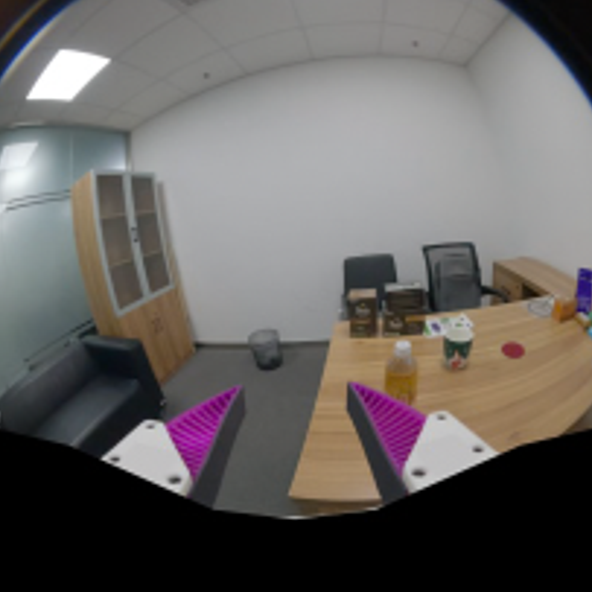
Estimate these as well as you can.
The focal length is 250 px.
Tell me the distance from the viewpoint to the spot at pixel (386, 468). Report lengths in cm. Looking through the camera, the spot at pixel (386, 468) is about 7.3 centimeters away.
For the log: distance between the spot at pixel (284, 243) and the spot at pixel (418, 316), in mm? The spot at pixel (418, 316) lies at a distance from the spot at pixel (284, 243) of about 1452 millimeters.
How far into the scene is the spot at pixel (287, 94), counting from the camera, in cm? The spot at pixel (287, 94) appears at a camera distance of 158.9 centimeters.
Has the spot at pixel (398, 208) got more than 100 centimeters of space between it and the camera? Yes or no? Yes
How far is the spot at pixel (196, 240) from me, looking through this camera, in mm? The range from the camera to the spot at pixel (196, 240) is 2203 millimeters.
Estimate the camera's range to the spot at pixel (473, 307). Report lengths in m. The depth of the spot at pixel (473, 307) is 1.342 meters.
